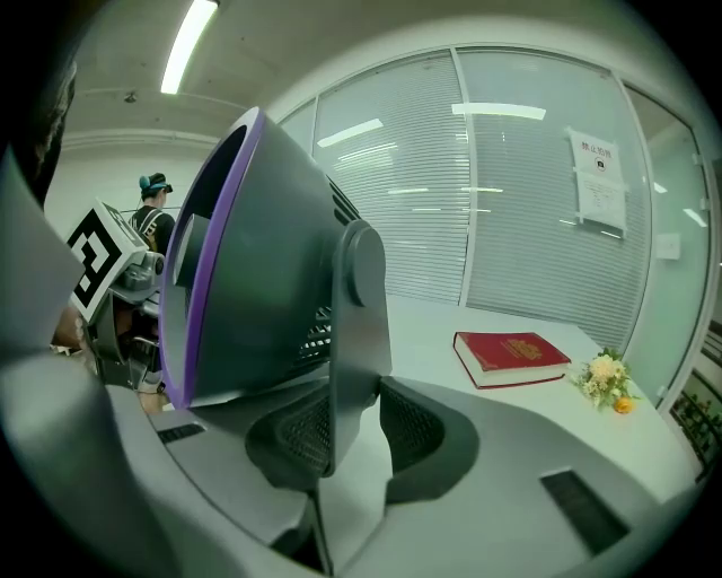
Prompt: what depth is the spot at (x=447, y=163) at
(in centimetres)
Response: 68.9 cm

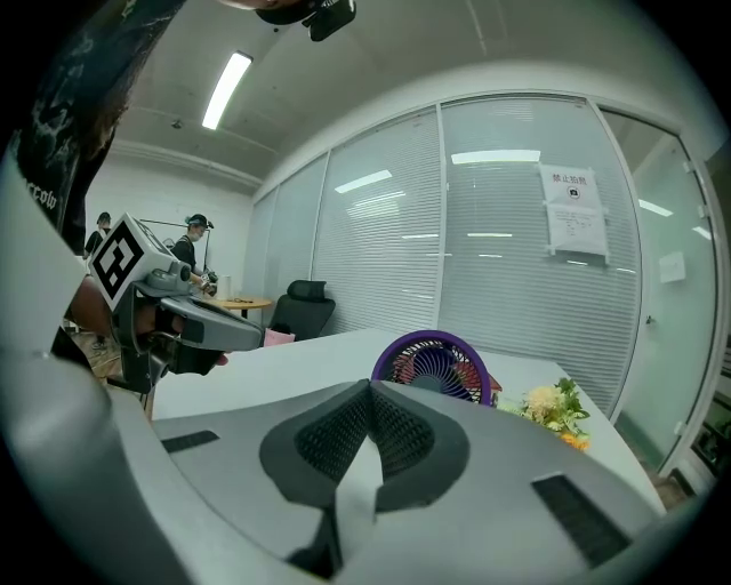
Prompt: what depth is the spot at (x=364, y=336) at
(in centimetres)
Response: 87.5 cm

